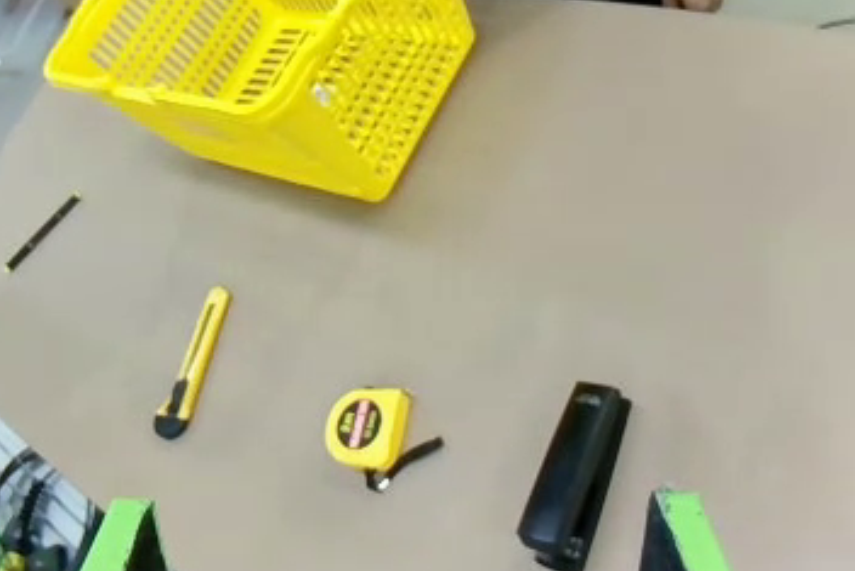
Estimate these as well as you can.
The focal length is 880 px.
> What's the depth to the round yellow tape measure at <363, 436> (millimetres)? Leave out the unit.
634
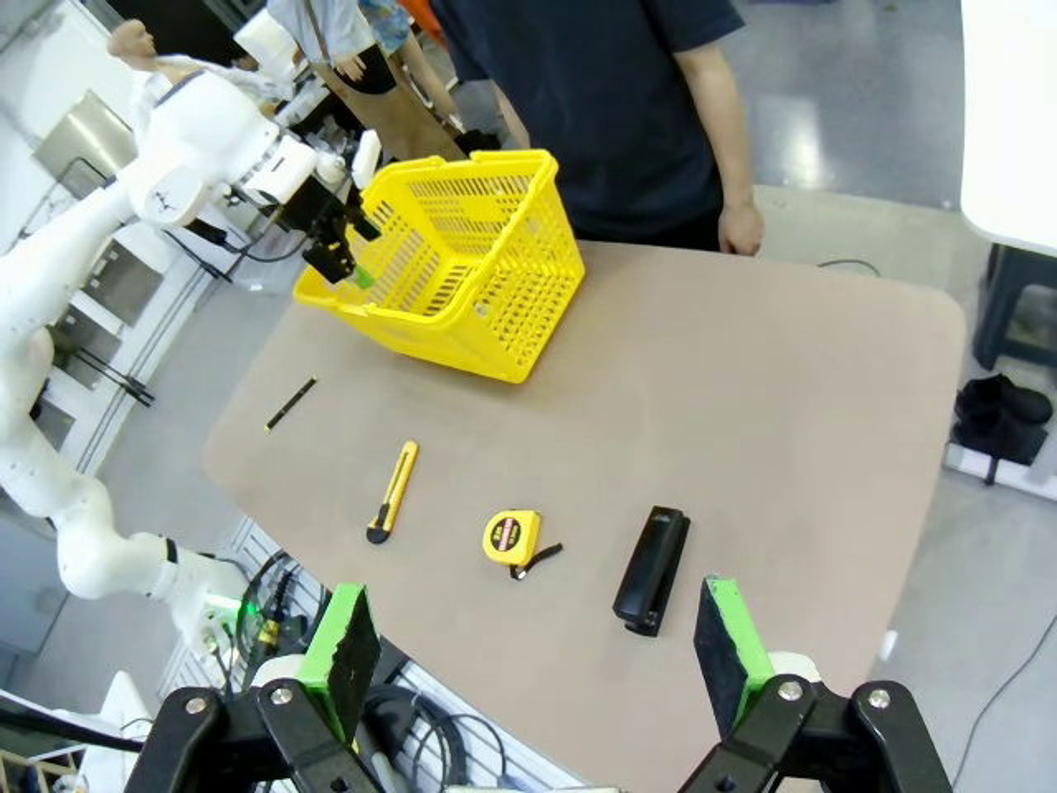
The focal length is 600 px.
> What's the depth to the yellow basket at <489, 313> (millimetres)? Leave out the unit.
653
